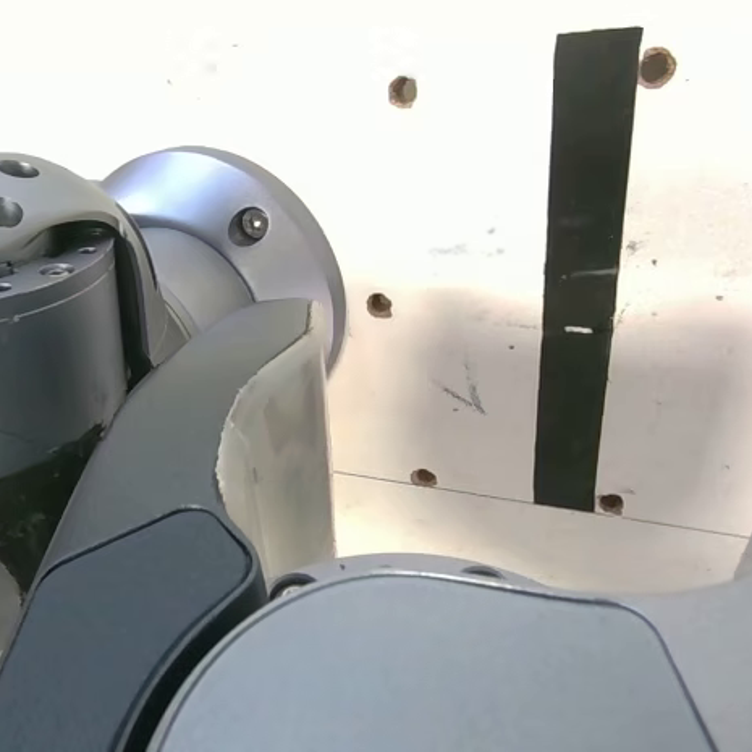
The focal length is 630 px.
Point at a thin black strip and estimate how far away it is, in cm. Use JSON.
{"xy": [589, 267], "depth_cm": 18.3}
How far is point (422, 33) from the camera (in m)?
0.172
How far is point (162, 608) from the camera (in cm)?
6.4
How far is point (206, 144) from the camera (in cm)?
21.1
